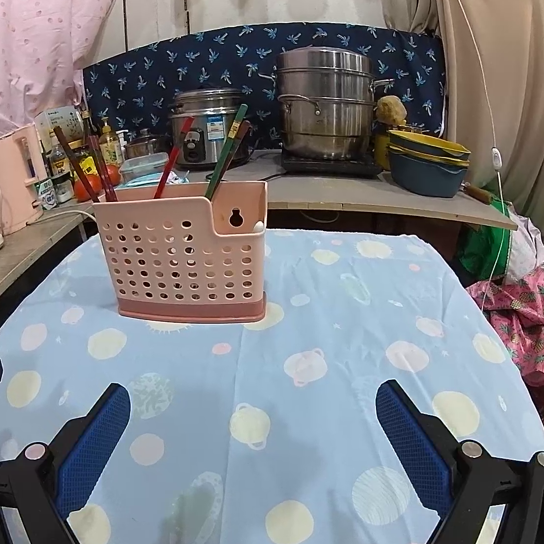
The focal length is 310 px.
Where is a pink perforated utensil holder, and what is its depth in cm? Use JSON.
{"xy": [184, 257], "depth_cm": 30.6}
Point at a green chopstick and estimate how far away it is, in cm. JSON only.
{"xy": [242, 111], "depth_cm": 26.4}
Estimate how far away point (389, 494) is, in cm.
18.0
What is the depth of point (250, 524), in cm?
17.3
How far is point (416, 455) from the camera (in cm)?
7.1
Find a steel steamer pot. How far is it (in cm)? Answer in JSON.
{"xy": [326, 86], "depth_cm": 61.4}
